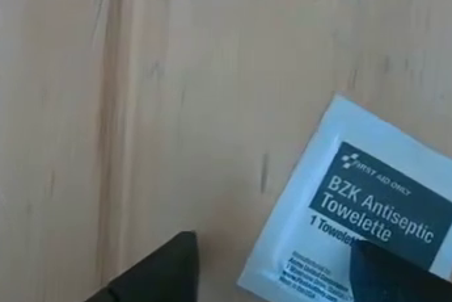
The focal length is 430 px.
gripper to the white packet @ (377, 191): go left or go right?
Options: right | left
right

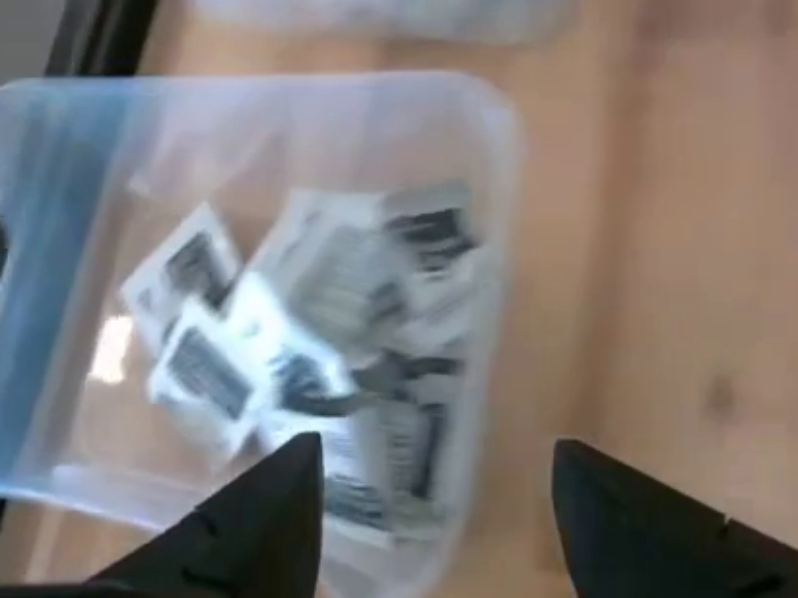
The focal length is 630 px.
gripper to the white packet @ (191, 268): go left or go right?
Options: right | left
left

